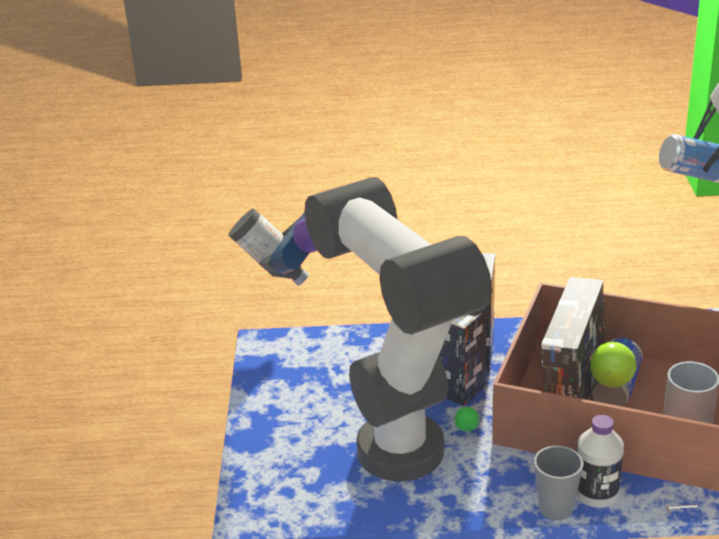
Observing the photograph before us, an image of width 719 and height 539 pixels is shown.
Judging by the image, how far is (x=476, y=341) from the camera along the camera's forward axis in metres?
1.971

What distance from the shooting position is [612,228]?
12.881 ft

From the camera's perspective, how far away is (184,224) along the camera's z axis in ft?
13.378

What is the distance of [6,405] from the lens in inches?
129.49

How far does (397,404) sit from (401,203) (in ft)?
7.821

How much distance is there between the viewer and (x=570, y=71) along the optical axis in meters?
4.997

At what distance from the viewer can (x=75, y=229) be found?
13.387ft

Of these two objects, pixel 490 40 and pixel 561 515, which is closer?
pixel 561 515

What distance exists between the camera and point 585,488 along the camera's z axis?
1785mm

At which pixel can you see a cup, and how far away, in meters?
(557, 481), 1.721 meters

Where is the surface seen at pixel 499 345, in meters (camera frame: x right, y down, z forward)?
(0.248, 0.135, 2.145)

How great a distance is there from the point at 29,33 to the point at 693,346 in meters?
4.348

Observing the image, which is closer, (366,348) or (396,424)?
(396,424)

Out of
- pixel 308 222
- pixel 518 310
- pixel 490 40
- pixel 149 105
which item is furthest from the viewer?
pixel 490 40

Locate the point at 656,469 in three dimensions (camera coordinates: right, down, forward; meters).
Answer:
(0.450, 0.303, 1.832)

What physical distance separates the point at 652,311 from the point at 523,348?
8.96 inches

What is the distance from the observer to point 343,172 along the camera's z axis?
4335mm

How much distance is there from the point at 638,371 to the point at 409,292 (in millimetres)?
656

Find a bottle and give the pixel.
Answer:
(600, 463)
